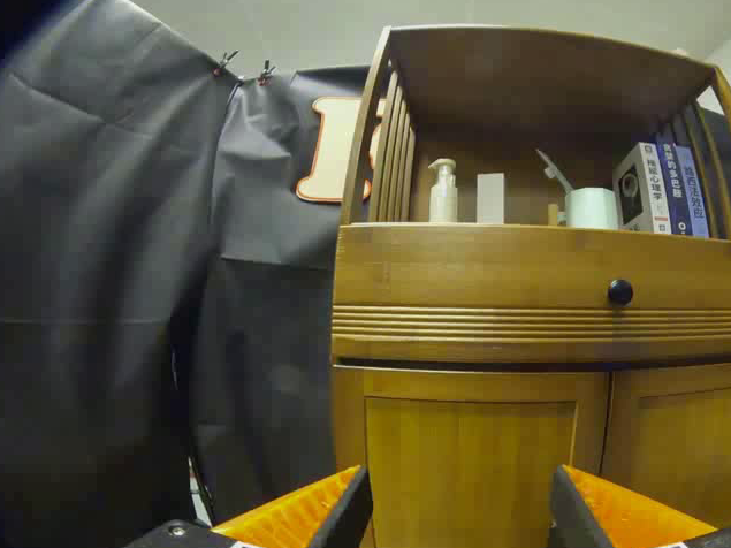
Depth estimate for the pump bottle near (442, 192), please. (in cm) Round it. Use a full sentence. From the viewpoint of this photo, the pump bottle near (442, 192) is 63 cm away.
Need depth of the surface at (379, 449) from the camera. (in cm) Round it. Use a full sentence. The surface at (379, 449) lies at roughly 32 cm from the camera.
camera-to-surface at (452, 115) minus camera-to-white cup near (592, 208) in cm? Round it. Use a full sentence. The offset in depth of the surface at (452, 115) relative to the white cup near (592, 208) is 28 cm.
